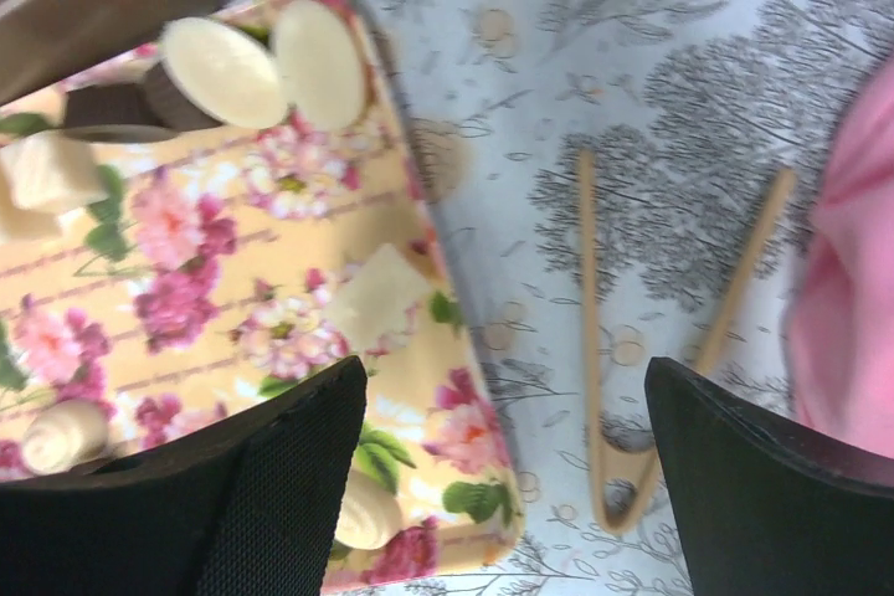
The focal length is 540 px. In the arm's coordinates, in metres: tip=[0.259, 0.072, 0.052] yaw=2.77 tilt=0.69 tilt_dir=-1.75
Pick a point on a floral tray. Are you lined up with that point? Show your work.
Floral tray: pixel (152, 317)
Going straight down, the gripper lands at: (530, 327)
Offset right in the image ≈ -0.153 m
Offset up in the image ≈ 0.001 m
Image right, in the arm's axes = (cos(yaw), sin(yaw)) = (cos(2.77), sin(2.77)) = (-0.932, 0.363)
Image up, in the arm's axes = (-sin(yaw), cos(yaw)) = (-0.363, -0.932)
Move = offset right × image right + offset up × image up = -0.153 × (-0.932, 0.363) + 0.001 × (-0.363, -0.932) = (0.142, -0.056) m
New position = tip + move = (0.259, 0.072) + (0.142, -0.056) = (0.401, 0.016) m
Distance to move = √(0.142² + (-0.056)²) = 0.153 m
Lined up (within 0.02 m)? 0.153 ≥ 0.02, so no
